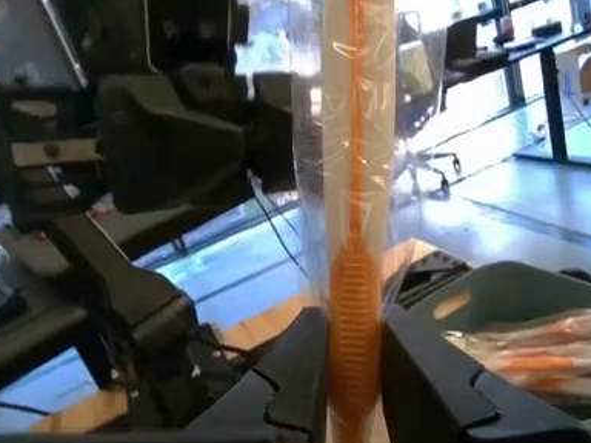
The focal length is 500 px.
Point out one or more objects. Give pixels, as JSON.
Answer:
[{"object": "clear wrapper", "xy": [350, 225]}]

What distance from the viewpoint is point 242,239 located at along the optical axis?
365.0cm

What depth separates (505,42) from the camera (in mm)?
2703

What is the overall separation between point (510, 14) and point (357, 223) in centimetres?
442.1

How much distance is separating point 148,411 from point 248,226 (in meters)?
3.274

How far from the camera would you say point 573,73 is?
4064 millimetres

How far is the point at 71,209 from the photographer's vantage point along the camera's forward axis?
0.229 m

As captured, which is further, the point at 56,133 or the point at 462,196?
the point at 462,196

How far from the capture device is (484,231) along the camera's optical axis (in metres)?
2.589

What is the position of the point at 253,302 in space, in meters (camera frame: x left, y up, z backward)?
(0.223, -0.432, -2.651)

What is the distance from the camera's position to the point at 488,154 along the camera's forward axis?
3551 millimetres

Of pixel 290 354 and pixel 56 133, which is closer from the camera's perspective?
pixel 290 354

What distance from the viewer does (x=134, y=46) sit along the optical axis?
0.861 ft

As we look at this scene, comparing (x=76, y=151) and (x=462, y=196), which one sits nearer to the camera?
(x=76, y=151)

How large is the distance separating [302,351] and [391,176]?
36 mm

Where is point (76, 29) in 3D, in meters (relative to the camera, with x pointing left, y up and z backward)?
(0.125, 0.109, -0.290)

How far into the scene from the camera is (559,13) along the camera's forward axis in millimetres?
4225
